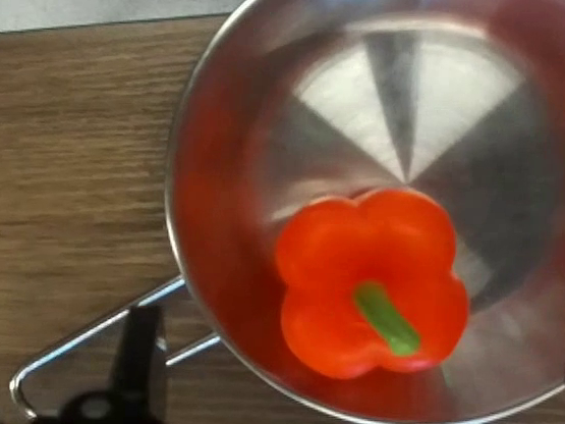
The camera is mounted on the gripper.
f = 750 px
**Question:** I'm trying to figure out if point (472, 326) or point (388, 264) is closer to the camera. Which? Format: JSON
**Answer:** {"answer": "point (388, 264)"}

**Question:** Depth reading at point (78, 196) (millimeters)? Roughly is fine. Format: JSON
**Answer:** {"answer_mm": 246}

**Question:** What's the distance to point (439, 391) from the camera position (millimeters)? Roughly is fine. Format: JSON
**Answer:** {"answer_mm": 223}

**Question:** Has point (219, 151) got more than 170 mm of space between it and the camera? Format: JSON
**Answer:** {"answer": true}

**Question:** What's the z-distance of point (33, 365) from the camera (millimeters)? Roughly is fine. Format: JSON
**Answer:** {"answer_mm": 256}

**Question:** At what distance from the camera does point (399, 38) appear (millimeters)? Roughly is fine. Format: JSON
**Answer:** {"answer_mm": 227}

